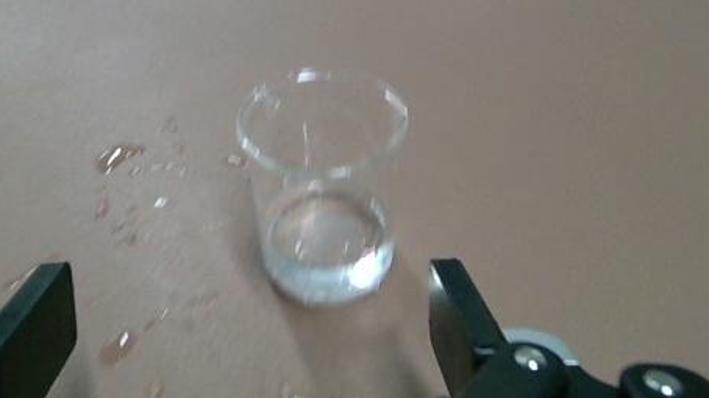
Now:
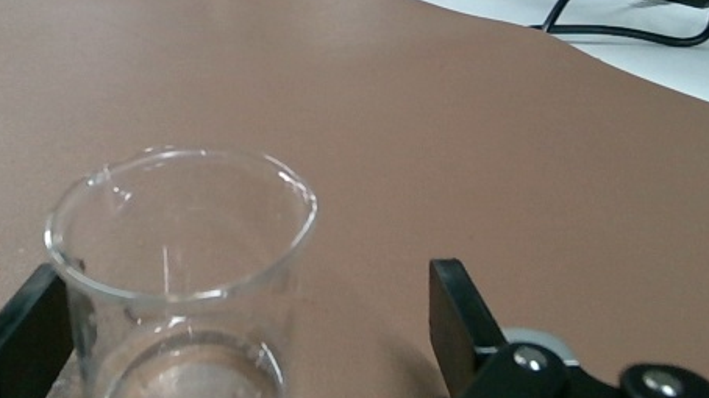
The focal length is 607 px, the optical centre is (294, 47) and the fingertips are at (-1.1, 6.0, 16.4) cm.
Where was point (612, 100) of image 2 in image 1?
[691, 5]
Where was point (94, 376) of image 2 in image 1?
[263, 215]
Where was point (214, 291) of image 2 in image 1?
[340, 168]
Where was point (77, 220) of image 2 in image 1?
[252, 122]
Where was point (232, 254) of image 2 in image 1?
[346, 138]
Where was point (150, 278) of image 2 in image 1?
[296, 155]
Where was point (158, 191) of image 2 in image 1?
[299, 101]
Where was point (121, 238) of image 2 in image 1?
[277, 131]
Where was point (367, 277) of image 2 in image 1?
[449, 159]
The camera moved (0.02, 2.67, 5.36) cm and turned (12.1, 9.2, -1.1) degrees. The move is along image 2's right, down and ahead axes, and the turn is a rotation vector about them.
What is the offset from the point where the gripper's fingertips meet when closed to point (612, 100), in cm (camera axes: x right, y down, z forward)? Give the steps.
Same point in image 1: (691, 5)
Lens distortion: small
With the camera's turn undone = (691, 5) rotated by (-12.1, -9.2, 1.1) degrees = (566, 138)
Parallax in x = 566 - 612 = -46 px
Pixels from centre = 566 - 294 = 272 px
Depth = (focal length · move right - pixels from centre · move ahead) / parallax = (607 · 0.02 - 272 · 5.36) / (-46) = (12.14 - 1457.92) / (-46) = -1445.78 / (-46) = 31.4 cm
Right of the camera ≈ 16.6 cm
Down from the camera ≈ 2.8 cm
Offset = (right, down, depth) - fingertips = (16.6, 2.8, 31.4) - (-1.1, 6.0, 16.4) = (17.7, -3.2, 15.0) cm
Between the fingers? no
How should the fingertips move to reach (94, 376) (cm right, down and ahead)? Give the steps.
Same point in image 1: (263, 215)
Lens distortion: small
With the camera's turn undone = (263, 215) rotated by (-12.1, -9.2, 1.1) degrees = (151, 368)
Parallax in x = 151 - 94 = 57 px
Pixels from centre = 151 - 294 = -143 px
Depth = (focal length · move right - pixels from centre · move ahead) / parallax = (607 · 0.02 - (-143) · 5.36) / 57 = (12.14 - (-766.48)) / 57 = 778.62 / 57 = 13.7 cm
Right of the camera = (x - centre x) · depth / focal length = (94 - 294) · 13.7 / 607 = -4.5 cm
Down from the camera = (y - centre y) · depth / focal length = (376 - 47) · 13.7 / 607 = 7.4 cm
Offset = (right, down, depth) - fingertips = (-4.5, 7.4, 13.7) - (-1.1, 6.0, 16.4) = (-3.4, 1.4, -2.7) cm
Between the fingers? maybe
